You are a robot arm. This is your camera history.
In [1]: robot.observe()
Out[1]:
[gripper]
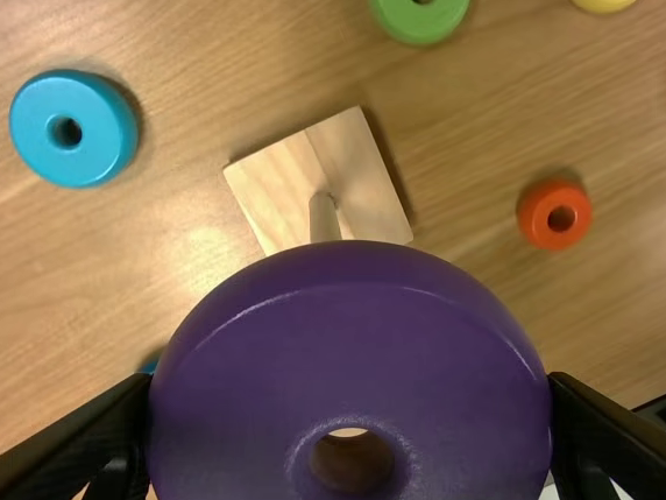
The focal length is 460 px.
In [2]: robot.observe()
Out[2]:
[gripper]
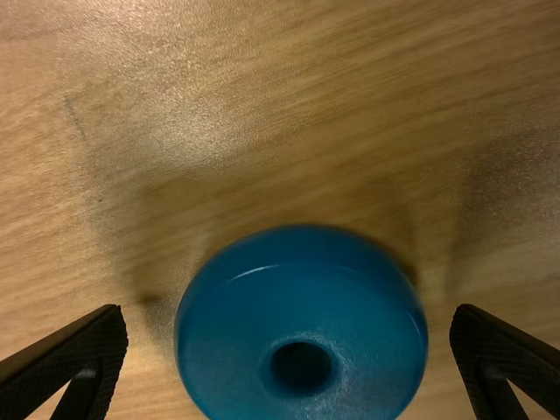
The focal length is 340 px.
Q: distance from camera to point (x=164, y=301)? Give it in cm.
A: about 10.3cm
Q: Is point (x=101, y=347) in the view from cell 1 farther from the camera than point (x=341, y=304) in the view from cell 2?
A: yep
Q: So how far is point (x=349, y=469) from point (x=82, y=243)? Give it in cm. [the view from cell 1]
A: about 25.0cm
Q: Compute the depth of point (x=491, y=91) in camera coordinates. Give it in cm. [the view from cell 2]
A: about 8.0cm
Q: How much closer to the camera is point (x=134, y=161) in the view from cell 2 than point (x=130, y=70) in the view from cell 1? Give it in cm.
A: 16.1cm
